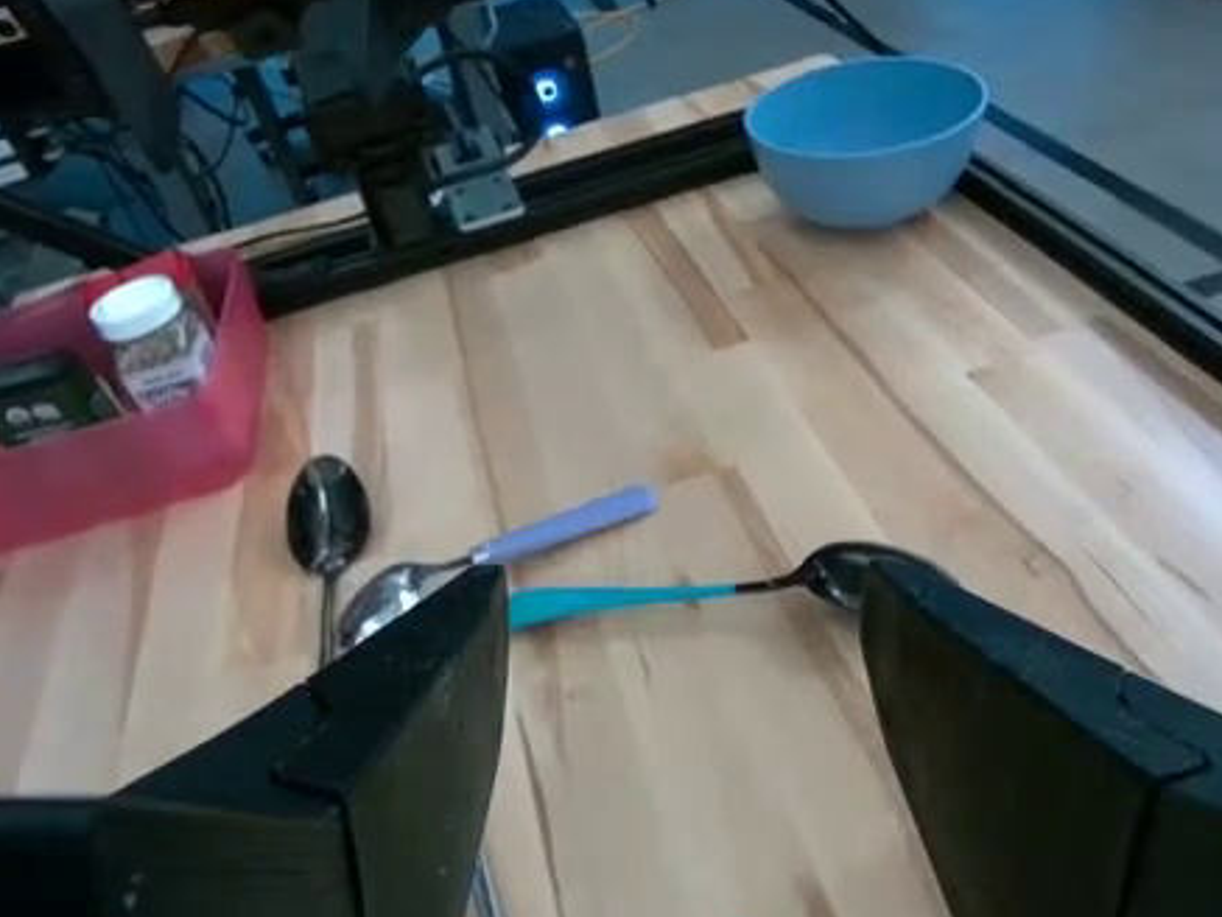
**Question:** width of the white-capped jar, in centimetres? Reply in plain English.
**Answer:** The span of the white-capped jar from edge to edge is 5.1 cm.

